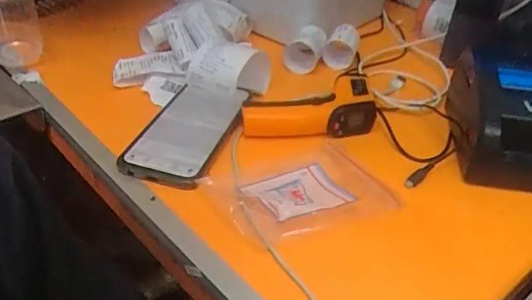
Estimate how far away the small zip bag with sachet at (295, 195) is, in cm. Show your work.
Opposite edges: (200, 188), (399, 207)
Actual span ≈ 17.6 cm
Span in pixels = √((399 − 200)² + (207 − 188)²) = 200 px
Focal length ≈ 480 px
Distance from the camera = focal length × actual span ÷ span in pixels = 480 × 17.6 ÷ 200 = 42.2 cm
